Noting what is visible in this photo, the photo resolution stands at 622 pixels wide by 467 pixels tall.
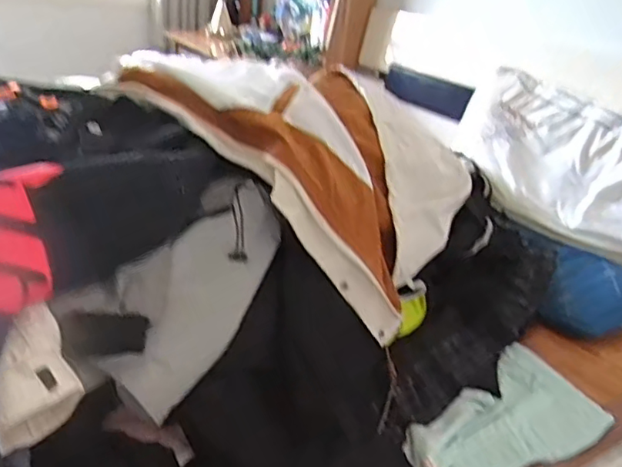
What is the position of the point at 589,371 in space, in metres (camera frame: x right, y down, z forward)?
(0.522, 0.259, 1.073)

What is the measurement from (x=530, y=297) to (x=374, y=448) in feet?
1.993

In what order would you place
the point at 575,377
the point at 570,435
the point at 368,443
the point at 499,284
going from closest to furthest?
the point at 368,443
the point at 570,435
the point at 575,377
the point at 499,284

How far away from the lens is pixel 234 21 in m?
2.599

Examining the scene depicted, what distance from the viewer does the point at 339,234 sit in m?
0.740

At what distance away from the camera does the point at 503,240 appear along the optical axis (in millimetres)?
1356

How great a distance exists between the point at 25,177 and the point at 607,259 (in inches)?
46.59

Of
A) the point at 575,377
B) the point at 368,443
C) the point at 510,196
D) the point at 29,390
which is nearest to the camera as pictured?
the point at 29,390

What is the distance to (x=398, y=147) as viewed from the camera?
0.887 metres

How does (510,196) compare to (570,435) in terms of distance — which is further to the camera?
(510,196)

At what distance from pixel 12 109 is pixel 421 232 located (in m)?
0.569

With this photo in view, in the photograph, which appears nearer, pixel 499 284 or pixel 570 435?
pixel 570 435

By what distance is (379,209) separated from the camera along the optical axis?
2.681 ft

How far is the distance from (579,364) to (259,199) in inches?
28.41

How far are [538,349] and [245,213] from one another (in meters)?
0.691

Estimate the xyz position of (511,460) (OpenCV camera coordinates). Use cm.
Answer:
(29.0, 32.8, 82.9)

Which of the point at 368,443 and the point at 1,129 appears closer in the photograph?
the point at 1,129

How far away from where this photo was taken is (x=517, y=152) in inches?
57.68

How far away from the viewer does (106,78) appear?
3.039 ft

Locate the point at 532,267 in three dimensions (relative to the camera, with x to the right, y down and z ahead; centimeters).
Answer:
(47.5, 7.2, 122.9)

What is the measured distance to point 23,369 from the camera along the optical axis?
53.2cm

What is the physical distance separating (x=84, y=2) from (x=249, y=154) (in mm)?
1946

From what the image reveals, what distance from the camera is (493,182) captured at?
1.476m
